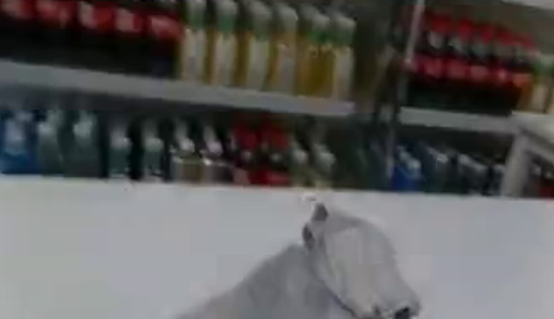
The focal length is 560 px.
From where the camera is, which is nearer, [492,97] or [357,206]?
[357,206]

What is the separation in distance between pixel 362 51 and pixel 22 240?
1087 millimetres

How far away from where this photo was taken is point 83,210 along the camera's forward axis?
19.89 inches

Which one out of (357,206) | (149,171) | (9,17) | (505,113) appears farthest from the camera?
(505,113)

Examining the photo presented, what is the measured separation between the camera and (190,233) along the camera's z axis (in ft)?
1.610

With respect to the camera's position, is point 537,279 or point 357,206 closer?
point 537,279

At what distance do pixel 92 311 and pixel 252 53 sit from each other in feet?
3.381

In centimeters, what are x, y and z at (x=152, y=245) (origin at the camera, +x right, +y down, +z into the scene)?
(-9.8, 7.0, 46.3)

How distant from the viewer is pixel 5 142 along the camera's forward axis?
1.279m

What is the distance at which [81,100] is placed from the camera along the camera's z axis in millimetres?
1471

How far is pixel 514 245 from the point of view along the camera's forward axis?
22.10 inches

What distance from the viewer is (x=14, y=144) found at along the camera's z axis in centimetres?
128.1

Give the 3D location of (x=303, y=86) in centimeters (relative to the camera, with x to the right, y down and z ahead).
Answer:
(7.1, -17.8, 140.0)

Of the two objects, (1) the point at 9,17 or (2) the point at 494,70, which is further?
(2) the point at 494,70

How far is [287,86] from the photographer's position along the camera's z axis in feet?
4.525

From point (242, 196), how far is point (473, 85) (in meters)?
1.118

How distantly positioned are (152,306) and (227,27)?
3.337 feet

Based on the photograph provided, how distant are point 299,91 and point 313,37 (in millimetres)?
134

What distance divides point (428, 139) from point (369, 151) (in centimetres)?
39.6

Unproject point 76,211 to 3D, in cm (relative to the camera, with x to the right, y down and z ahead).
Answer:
(-16.8, 4.6, 50.1)

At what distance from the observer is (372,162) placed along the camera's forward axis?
1.384m

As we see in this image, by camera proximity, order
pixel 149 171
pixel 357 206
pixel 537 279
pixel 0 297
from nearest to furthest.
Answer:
pixel 0 297, pixel 537 279, pixel 357 206, pixel 149 171

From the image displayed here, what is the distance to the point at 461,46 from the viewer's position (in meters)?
1.471
